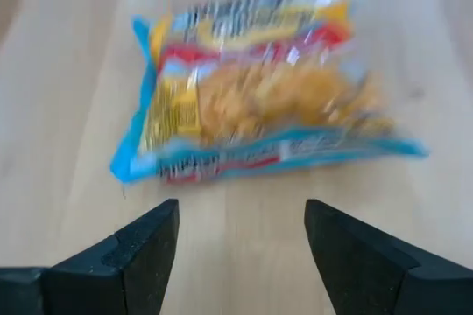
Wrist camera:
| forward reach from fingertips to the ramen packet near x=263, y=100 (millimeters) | 39 |
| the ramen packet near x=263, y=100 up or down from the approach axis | up |
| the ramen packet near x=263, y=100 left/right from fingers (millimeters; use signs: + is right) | 13 |
